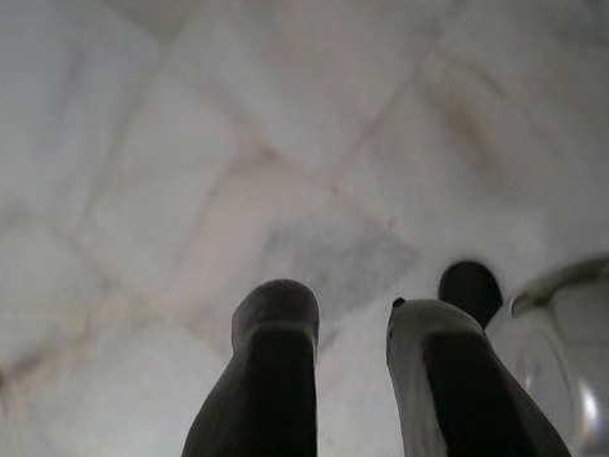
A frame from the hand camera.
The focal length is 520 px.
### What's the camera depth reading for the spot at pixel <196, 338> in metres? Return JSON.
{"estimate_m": 0.659}

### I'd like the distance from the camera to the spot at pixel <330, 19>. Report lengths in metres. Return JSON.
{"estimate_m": 0.652}

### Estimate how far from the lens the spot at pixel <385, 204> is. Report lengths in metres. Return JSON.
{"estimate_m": 0.627}

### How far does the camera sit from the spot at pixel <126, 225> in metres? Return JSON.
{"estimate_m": 0.694}

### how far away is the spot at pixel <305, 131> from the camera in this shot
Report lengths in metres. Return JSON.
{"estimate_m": 0.652}

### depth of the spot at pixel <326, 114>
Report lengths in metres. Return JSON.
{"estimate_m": 0.648}

